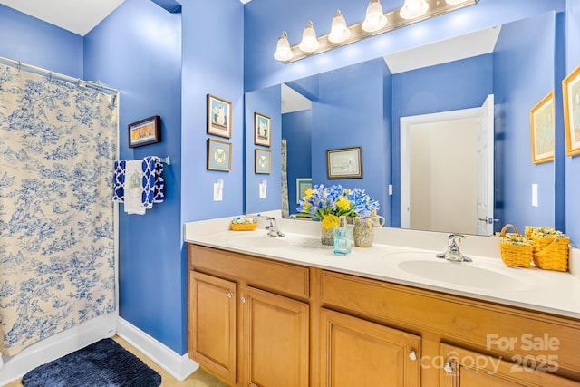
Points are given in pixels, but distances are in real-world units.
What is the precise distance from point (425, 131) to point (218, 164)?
4.45ft

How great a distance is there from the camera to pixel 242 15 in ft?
6.72

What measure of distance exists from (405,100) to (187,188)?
4.74 ft

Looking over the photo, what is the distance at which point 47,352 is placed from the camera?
1.77m

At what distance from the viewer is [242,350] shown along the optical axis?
1.38m

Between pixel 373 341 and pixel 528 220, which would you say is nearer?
pixel 373 341

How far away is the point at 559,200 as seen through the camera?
1.03 m

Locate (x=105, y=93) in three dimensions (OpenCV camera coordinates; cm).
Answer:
(-152, -82, 209)

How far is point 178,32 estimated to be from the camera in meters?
1.63

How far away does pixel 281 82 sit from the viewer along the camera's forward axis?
188 centimetres

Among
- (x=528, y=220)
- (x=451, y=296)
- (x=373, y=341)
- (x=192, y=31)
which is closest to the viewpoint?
(x=451, y=296)

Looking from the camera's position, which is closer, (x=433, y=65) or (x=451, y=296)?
(x=451, y=296)

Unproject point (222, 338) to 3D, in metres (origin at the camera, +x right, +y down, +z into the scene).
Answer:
(-0.39, 0.84, 1.46)

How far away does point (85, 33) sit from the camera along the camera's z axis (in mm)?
2373

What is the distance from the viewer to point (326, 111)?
5.61 ft

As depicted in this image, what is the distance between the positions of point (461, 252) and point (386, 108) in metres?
0.88

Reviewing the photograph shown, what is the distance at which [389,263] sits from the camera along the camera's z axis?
3.59ft

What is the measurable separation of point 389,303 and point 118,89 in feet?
8.10

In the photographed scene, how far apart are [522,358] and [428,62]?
4.47 feet

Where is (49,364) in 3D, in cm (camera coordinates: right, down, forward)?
(-165, 118, 174)

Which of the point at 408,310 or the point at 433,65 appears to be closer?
the point at 408,310

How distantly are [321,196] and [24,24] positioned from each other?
9.23ft

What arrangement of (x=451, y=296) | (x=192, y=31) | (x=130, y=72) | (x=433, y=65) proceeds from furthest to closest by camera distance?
(x=130, y=72)
(x=192, y=31)
(x=433, y=65)
(x=451, y=296)
